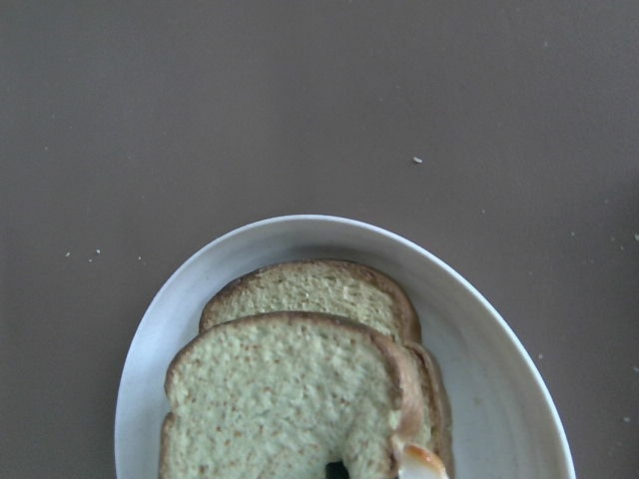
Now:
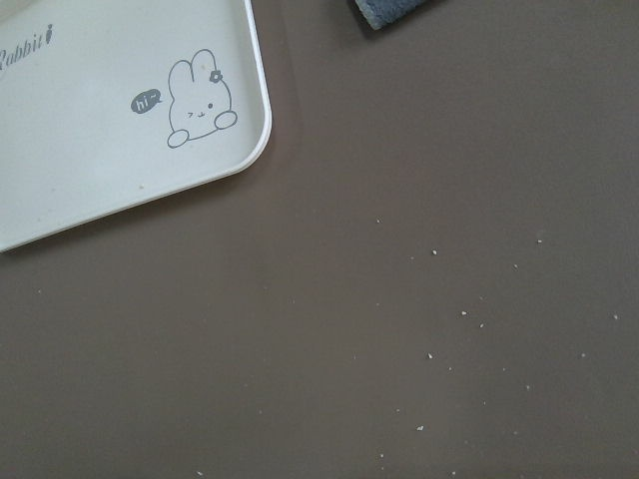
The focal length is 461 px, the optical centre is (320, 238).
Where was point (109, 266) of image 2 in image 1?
out of view
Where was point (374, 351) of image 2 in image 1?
out of view
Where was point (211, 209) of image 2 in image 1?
out of view
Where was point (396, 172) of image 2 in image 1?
out of view
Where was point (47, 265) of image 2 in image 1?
out of view
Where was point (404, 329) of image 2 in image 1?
out of view
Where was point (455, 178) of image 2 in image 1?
out of view
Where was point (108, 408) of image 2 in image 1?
[264, 98]
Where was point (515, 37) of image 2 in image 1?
out of view
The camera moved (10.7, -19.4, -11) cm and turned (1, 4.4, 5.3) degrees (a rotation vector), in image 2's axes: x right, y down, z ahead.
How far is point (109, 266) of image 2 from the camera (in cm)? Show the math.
In image 1: out of view, so can't triangulate
Depth ≈ 35.7 cm
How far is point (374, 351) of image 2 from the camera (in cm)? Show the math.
In image 1: out of view, so can't triangulate
Depth ≈ 27.3 cm
